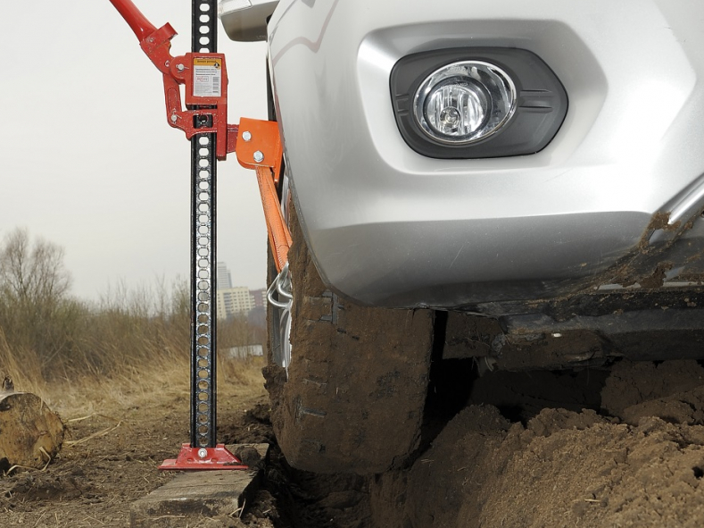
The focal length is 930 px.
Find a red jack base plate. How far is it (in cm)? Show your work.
Location: (203, 459)
Edge pixels: (160, 465), (246, 465)
Span in the image = 246 - 160 = 86 px
Actual span ≈ 15.3 cm
Distance = focal length × actual span / span in the image = 930 × 15.3 / 86 = 165.5 cm
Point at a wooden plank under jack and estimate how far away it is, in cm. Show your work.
Location: (196, 496)
Edge pixels: (130, 527), (265, 455)
Span in the image = √((265 - 130)² + (527 - 455)²) = 153 px
Actual span ≈ 22.2 cm
Distance = focal length × actual span / span in the image = 930 × 22.2 / 153 = 134.9 cm
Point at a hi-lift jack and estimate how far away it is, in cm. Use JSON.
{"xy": [171, 67], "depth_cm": 172.1}
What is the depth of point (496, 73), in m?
0.871
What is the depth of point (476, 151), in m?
0.870
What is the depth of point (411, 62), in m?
0.880
